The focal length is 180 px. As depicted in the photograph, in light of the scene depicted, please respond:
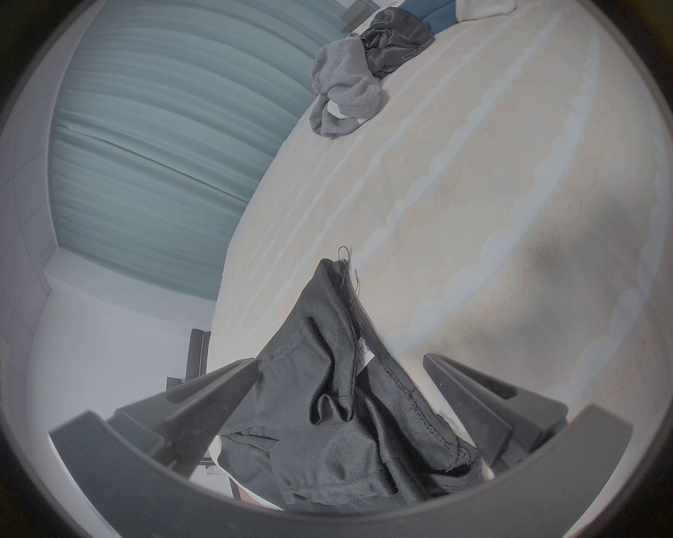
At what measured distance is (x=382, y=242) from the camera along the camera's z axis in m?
0.143

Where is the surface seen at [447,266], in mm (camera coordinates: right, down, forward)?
(66, -2, 99)

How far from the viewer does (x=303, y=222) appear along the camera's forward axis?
0.907 feet

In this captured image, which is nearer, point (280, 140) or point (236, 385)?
point (236, 385)

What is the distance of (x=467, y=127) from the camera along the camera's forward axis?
0.337ft

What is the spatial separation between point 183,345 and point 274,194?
2348 millimetres

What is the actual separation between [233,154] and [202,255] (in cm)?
114.6

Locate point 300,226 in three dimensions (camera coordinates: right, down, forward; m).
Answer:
(-0.056, -0.067, 0.278)

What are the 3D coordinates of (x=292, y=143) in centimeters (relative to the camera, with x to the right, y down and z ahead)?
(-18.9, -54.5, 67.7)

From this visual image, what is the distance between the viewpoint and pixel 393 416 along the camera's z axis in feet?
0.292

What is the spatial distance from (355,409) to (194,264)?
91.52 inches

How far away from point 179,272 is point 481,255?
2563 mm

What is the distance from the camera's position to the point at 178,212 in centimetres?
129.0

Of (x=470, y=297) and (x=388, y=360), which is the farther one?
(x=388, y=360)

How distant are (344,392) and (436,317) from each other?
0.259ft

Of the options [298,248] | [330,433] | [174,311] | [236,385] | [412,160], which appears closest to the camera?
[236,385]

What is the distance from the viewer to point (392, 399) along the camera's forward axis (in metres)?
0.095

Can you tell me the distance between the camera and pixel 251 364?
0.268 ft

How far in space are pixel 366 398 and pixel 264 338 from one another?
0.685 ft

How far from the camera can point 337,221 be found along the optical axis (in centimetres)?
20.1

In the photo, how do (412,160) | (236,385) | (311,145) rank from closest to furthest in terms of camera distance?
(236,385), (412,160), (311,145)

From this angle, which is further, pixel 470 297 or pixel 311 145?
pixel 311 145

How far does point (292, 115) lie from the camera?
1049 millimetres
